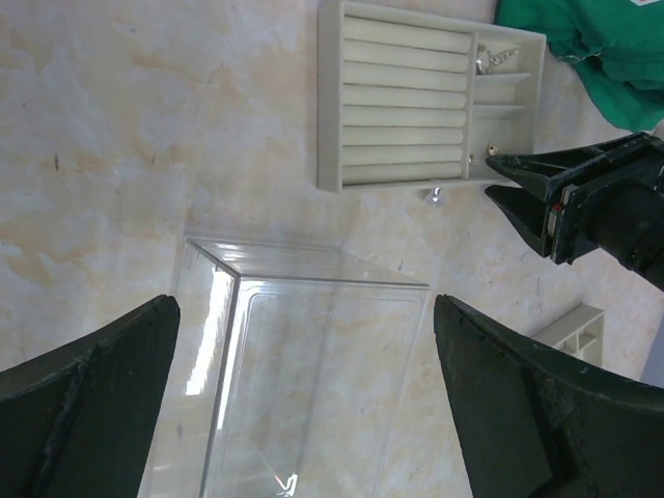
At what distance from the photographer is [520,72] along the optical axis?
442mm

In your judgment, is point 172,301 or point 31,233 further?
point 31,233

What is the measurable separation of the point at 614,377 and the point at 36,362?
0.369 feet

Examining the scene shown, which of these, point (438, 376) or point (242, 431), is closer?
point (242, 431)

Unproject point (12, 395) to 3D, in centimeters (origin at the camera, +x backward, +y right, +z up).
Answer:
(-6.7, -5.0, -2.3)

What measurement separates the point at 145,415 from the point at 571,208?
34.0 centimetres

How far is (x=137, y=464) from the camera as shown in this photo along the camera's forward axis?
11.1 cm

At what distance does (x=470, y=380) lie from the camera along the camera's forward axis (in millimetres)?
119

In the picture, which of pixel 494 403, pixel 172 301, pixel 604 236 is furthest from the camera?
pixel 604 236

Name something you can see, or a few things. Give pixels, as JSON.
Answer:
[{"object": "clear box", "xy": [312, 364]}]

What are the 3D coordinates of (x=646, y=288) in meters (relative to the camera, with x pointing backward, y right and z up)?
(-0.716, 0.484, -0.062)

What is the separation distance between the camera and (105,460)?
0.092m

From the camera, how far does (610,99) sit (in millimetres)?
523

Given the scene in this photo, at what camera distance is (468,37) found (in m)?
0.388

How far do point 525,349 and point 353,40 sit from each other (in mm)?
286

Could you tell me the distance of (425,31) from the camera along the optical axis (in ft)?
1.188

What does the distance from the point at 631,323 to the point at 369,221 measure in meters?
0.551

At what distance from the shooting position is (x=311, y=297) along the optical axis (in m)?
0.375
